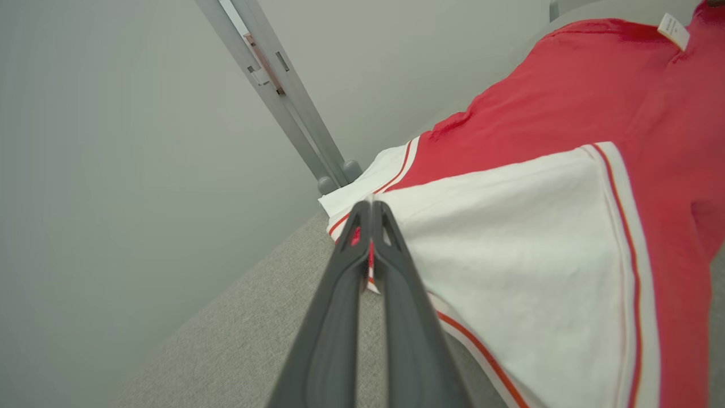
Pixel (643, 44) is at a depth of 11 inches.
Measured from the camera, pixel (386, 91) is 26 inches away.
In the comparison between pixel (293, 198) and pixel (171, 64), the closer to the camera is pixel (171, 64).
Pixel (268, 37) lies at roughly 19 inches from the camera.
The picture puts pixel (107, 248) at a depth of 18 inches.
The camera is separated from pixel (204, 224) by 21 inches.
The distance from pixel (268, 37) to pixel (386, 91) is 11 inches.
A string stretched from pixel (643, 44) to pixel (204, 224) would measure 27 inches.
